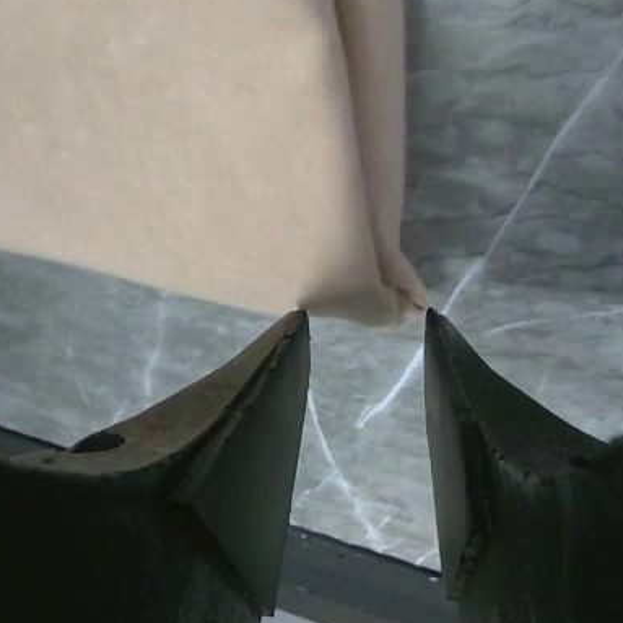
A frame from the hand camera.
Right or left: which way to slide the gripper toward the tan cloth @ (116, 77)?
Left.
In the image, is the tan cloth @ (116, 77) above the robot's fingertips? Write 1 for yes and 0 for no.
1.
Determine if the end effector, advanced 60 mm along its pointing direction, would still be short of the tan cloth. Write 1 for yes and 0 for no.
0
